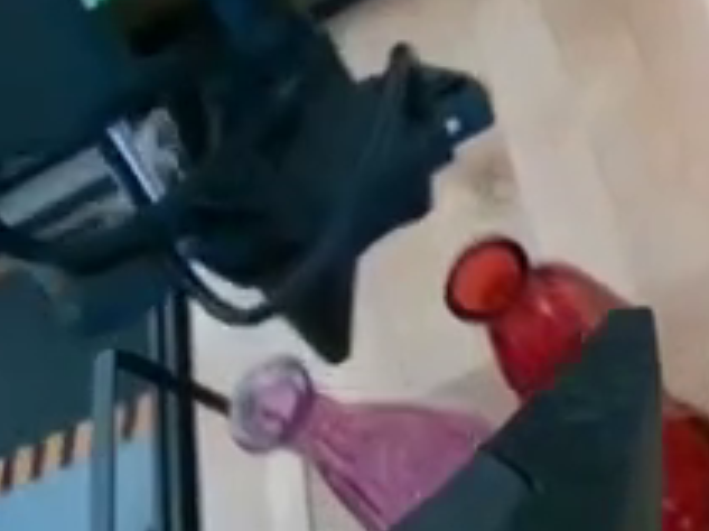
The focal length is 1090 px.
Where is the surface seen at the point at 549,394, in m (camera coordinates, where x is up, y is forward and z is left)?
(-0.010, 0.085, -0.015)

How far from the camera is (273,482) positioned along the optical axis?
63.7 centimetres

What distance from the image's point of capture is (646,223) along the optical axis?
564 millimetres

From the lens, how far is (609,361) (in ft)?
0.297

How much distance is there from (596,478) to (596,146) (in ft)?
1.823

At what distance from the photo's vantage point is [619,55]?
62.5cm

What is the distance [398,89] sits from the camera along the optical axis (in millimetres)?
384

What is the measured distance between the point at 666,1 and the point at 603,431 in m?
0.595

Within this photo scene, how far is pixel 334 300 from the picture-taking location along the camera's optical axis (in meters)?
0.436

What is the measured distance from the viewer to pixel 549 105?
63.9 centimetres

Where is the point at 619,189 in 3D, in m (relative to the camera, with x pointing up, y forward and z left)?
(0.041, 0.584, -0.146)

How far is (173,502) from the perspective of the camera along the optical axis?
26.16 inches

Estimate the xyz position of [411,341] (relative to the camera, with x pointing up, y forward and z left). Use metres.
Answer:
(-0.042, 0.623, -0.035)

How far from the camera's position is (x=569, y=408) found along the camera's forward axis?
8.1cm
